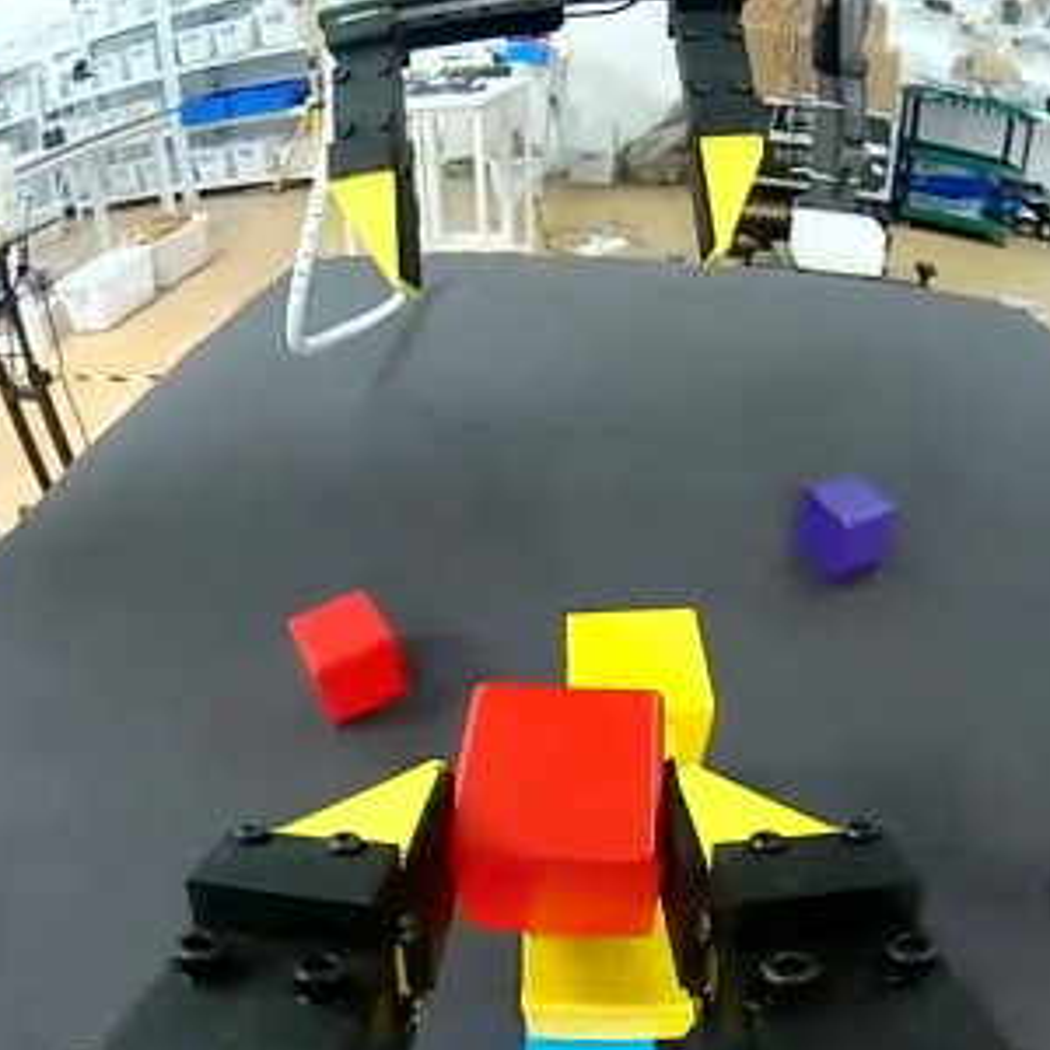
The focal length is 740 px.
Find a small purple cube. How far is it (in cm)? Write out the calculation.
Position in the image: (845, 530)
Edge pixels: (847, 477), (847, 579)
Apparent size = 579 - 477 = 102 px
Actual size: about 4.4 cm
Depth = focal length * actual size / apparent size = 740 * 4.4 / 102 = 31.9 cm
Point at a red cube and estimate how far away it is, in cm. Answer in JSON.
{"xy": [344, 642], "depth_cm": 23.9}
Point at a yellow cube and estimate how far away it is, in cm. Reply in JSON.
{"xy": [617, 649], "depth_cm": 16.1}
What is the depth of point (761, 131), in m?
0.19
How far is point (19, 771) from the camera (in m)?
0.21
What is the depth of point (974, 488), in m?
0.35
